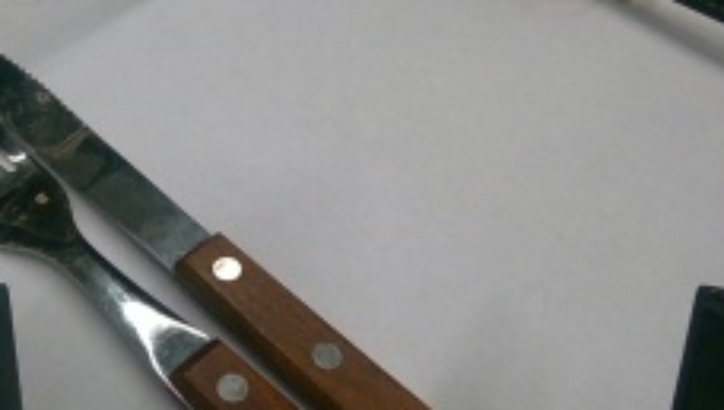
the point at (643, 233) depth beyond the point at (84, 147) (centimeters): 3.1
nearer item, the point at (601, 224) vs the point at (71, 379): point at (71, 379)
depth to the point at (322, 49) (centimeters): 20.9
